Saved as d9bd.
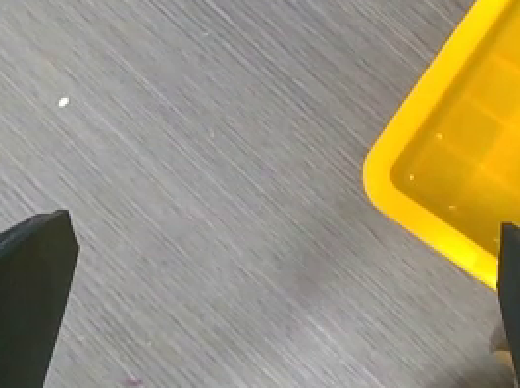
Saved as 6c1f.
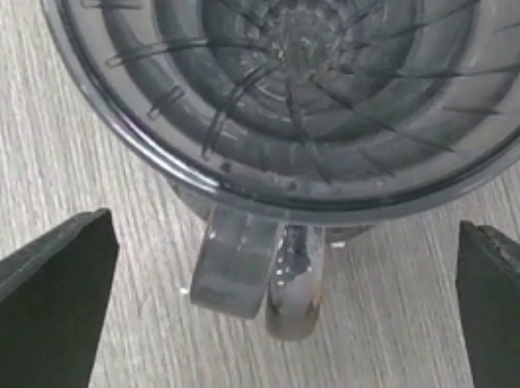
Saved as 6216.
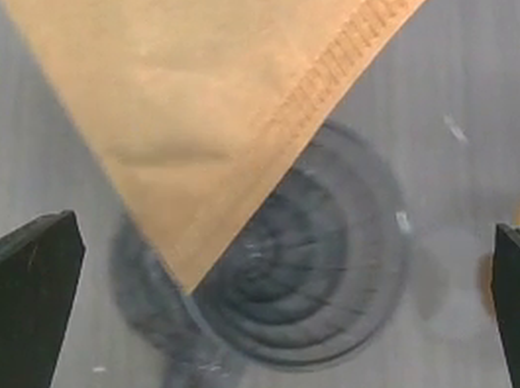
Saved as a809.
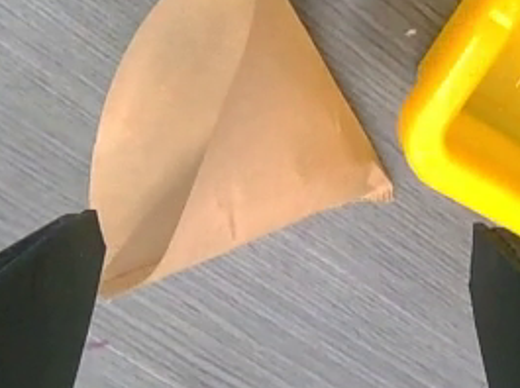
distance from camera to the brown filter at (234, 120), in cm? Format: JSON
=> {"value_cm": 27.1}
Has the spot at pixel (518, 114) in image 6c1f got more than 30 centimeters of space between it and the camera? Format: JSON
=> {"value": false}
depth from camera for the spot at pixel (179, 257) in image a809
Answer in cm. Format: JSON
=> {"value_cm": 29.5}
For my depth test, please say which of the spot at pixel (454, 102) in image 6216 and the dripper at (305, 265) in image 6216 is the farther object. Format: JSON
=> {"value": "spot at pixel (454, 102) in image 6216"}
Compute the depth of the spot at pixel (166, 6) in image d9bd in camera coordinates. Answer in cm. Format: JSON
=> {"value_cm": 40.4}
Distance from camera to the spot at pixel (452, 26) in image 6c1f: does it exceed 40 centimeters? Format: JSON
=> {"value": false}
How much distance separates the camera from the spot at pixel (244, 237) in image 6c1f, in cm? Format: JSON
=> {"value_cm": 14.0}
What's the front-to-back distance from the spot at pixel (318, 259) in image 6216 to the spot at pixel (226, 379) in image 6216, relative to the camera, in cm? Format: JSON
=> {"value_cm": 9.0}
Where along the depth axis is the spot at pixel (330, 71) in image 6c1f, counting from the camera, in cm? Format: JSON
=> {"value_cm": 18.7}
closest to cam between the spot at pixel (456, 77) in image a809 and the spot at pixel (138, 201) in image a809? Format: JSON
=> {"value": "spot at pixel (456, 77) in image a809"}
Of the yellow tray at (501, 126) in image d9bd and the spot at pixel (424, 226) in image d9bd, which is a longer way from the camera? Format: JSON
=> {"value": "yellow tray at (501, 126) in image d9bd"}
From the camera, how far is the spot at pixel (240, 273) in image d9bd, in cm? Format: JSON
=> {"value_cm": 39.8}
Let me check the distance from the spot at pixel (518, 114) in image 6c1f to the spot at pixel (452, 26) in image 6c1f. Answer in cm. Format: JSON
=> {"value_cm": 3.5}
